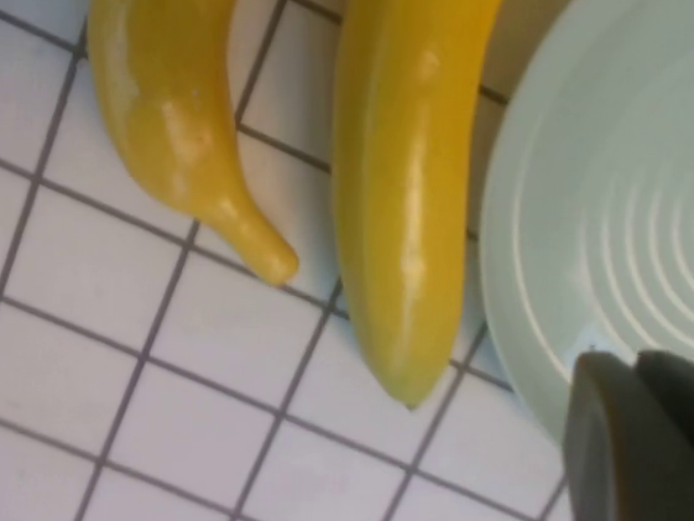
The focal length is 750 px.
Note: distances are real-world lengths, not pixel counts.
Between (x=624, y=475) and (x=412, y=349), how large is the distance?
0.434ft

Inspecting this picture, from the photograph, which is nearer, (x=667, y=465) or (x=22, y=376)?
(x=667, y=465)

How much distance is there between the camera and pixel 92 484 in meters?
0.264

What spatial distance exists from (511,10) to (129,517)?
0.695ft

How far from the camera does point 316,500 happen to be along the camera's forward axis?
256 millimetres

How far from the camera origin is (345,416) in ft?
0.822

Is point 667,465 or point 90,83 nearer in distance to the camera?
point 667,465

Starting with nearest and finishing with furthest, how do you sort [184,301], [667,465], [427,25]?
[667,465] < [427,25] < [184,301]

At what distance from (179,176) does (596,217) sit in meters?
0.122

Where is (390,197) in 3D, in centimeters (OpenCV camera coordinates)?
(1.1, -1.6, 19.3)

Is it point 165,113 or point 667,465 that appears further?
point 165,113

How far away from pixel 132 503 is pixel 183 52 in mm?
159

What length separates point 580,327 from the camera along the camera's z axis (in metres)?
0.232

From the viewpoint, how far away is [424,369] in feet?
0.713

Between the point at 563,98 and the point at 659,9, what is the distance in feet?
0.114

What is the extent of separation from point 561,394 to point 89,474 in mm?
163

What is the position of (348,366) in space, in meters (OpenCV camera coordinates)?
(0.000, 0.036, 0.250)

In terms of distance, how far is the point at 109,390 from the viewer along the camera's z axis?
0.819ft

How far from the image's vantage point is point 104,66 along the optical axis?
196 millimetres

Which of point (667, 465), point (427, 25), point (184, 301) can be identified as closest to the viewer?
point (667, 465)

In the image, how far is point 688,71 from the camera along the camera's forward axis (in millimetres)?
214

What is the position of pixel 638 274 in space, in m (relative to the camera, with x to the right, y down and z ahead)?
(0.089, 0.004, 0.229)

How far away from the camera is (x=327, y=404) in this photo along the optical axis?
25.0 centimetres
